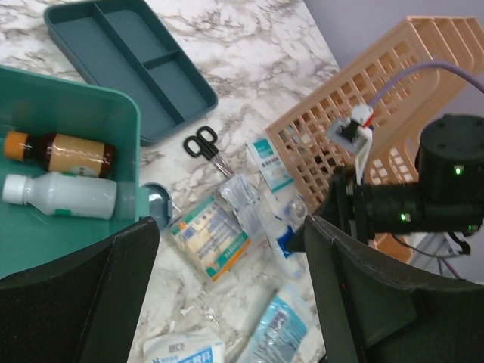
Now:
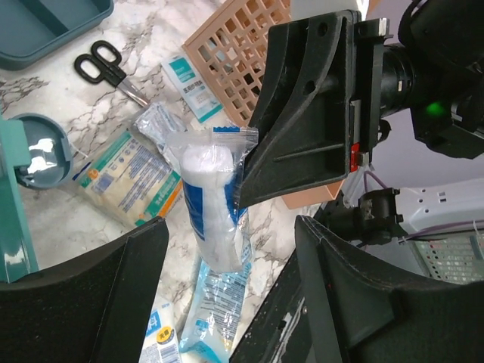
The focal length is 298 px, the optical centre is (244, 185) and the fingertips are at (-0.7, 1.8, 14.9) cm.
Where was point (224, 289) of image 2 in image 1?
[278, 344]
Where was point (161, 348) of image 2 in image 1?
out of view
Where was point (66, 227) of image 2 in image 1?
[156, 263]
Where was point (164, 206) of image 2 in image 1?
[231, 260]
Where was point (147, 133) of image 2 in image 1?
[227, 198]
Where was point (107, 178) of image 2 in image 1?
[191, 230]
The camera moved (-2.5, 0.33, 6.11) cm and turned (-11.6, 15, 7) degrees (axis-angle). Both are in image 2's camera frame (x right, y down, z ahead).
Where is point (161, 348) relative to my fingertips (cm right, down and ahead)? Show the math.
Match in image 1: out of view, so can't triangulate
Depth ≈ 29.4 cm
Right of the camera ≈ -8.3 cm
Down from the camera ≈ 16.3 cm
Offset = (right, down, depth) - fingertips = (-8.3, 16.3, 29.4) - (-0.7, 1.8, 14.9) = (-7.6, 14.5, 14.5) cm
Between the fingers? no
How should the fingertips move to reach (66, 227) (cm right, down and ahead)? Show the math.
Match in image 1: (156, 263)
Lens distortion: small
With the camera's turn undone = (156, 263) rotated by (11.6, -15, -7) degrees = (75, 222)
Disparity in x = 75 - 66 = 9 px, too small to triangulate
Depth ≈ 28.0 cm
Right of the camera ≈ -16.9 cm
Down from the camera ≈ 4.0 cm
Offset = (right, down, depth) - fingertips = (-16.9, 4.0, 28.0) - (-0.7, 1.8, 14.9) = (-16.2, 2.2, 13.1) cm
Between the fingers? no
